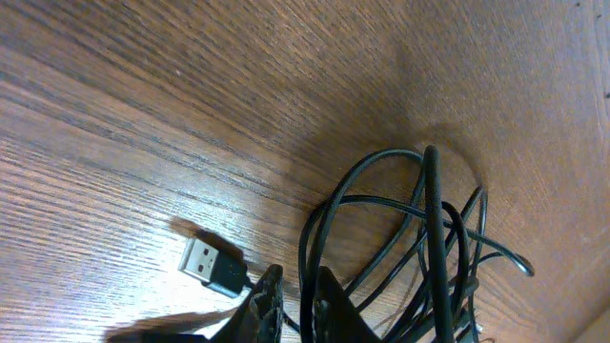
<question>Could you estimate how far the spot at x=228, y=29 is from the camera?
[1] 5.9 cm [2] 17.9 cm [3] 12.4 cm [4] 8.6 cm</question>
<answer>[4] 8.6 cm</answer>
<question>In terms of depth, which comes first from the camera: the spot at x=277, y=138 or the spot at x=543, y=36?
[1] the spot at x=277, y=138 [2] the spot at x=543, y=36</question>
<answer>[1] the spot at x=277, y=138</answer>
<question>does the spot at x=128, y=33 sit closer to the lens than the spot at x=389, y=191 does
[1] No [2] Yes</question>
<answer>[2] Yes</answer>
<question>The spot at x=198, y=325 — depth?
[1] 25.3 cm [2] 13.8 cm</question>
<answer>[2] 13.8 cm</answer>
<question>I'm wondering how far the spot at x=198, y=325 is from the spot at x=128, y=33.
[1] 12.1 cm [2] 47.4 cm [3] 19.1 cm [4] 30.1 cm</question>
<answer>[1] 12.1 cm</answer>
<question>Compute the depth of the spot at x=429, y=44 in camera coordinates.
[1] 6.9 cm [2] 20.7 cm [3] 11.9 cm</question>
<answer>[3] 11.9 cm</answer>
